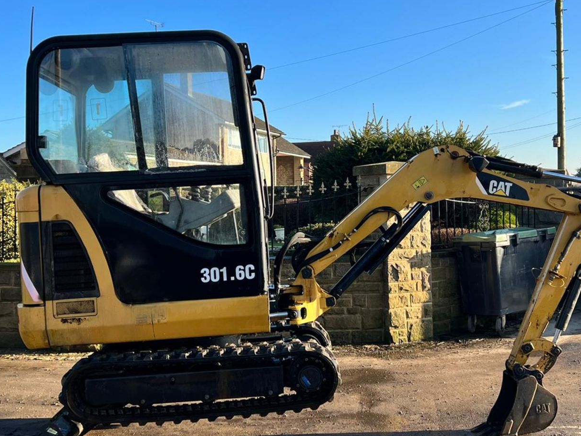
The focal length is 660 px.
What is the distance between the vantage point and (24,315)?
422 cm

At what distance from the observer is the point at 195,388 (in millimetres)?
4176

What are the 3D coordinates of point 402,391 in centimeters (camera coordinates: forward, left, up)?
(582, -99, -152)

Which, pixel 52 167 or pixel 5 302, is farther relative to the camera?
pixel 5 302

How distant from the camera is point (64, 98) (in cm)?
424

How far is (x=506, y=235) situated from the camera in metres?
7.88

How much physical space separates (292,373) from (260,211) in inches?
42.1

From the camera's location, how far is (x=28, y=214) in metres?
4.19

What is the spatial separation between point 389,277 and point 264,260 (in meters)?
3.52

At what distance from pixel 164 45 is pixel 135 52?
0.19 meters

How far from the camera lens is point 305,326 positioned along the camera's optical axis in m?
5.08

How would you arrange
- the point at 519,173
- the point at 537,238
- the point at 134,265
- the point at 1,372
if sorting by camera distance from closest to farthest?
the point at 134,265, the point at 519,173, the point at 1,372, the point at 537,238

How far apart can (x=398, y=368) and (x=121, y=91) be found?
3976 mm

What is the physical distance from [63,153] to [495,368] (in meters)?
4.51

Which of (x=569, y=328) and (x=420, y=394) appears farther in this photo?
(x=569, y=328)

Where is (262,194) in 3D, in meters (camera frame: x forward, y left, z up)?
(4.33, 0.19, 0.15)

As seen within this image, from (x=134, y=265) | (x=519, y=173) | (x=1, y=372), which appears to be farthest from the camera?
(x=1, y=372)

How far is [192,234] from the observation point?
4234 mm

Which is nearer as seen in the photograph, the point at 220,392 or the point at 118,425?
the point at 220,392

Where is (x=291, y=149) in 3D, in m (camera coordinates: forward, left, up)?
(42.34, -0.05, 4.46)

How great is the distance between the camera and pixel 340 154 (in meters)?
13.3

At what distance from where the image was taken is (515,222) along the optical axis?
402 inches

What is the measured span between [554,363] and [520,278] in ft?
11.0
